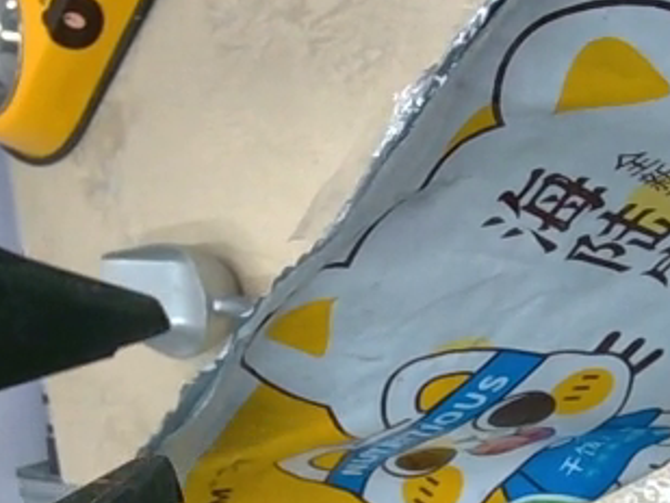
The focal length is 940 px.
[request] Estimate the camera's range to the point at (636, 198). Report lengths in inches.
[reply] 8.9 inches
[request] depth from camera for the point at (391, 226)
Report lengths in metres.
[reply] 0.215 metres
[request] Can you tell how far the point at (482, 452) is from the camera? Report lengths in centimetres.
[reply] 31.8 centimetres
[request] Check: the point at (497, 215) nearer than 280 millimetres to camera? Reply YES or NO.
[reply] YES
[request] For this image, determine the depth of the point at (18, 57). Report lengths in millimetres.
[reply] 783 millimetres
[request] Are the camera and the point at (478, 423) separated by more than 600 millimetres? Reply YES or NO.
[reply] NO
